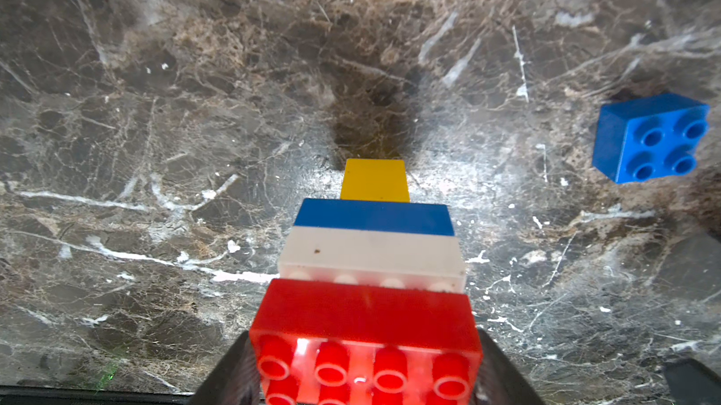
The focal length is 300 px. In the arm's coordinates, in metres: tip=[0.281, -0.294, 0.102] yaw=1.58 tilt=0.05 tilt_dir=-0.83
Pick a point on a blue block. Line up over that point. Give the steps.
Blue block: at (651, 132)
Going straight down, the gripper lands at: (362, 350)
Gap right in the image ≈ 0.122 m
Gap up in the image ≈ 0.045 m
Image right, in the arm's axes = (cos(yaw), sin(yaw)) = (cos(1.58), sin(1.58)) = (-0.009, 1.000)
Image up, in the arm's axes = (-sin(yaw), cos(yaw)) = (-1.000, -0.009)
Move = gap right * image right + gap up * image up = 0.122 * (-0.009, 1.000) + 0.045 * (-1.000, -0.009) = (-0.046, 0.122) m
New position = tip + move = (0.281, -0.294) + (-0.046, 0.122) = (0.235, -0.172) m
Distance to move = sqrt((-0.046)^2 + 0.122^2) = 0.130 m
Lined up before the move (within 0.02 m)? 0.130 >= 0.02, so no
